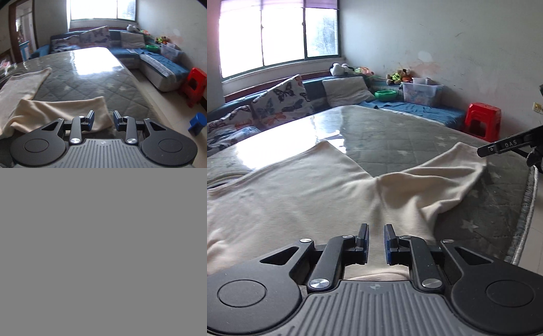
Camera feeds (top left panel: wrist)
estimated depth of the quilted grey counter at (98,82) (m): 0.30
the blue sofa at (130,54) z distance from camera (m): 1.60
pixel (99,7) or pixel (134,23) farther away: pixel (134,23)
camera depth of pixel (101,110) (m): 0.20
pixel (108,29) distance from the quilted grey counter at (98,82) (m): 1.99
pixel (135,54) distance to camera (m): 1.60
